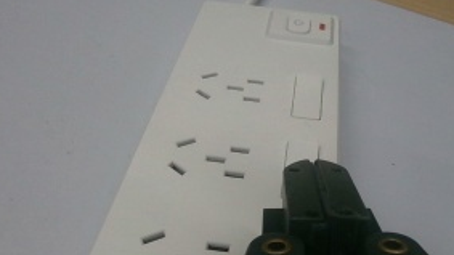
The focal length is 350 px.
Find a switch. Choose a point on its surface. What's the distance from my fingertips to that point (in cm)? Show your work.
Where the fingertips would meet: at (301, 187), depth ≈ 11.2 cm
Switch: at (308, 89), depth ≈ 17.4 cm
Forward = object depth - fingertip depth = 17.4 - 11.2 = 6.2 cm
Right of the fingertips ≈ 0.9 cm
Down from the fingertips ≈ -4.5 cm
Distance = √(forward² + right² + down²) = √(6.2² + 0.9² + (-4.5)²) = 7.7 cm
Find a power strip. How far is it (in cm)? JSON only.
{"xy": [244, 119], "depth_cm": 16.0}
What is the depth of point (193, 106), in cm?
16.2
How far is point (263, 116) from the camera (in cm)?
16.2
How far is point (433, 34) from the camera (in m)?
0.254
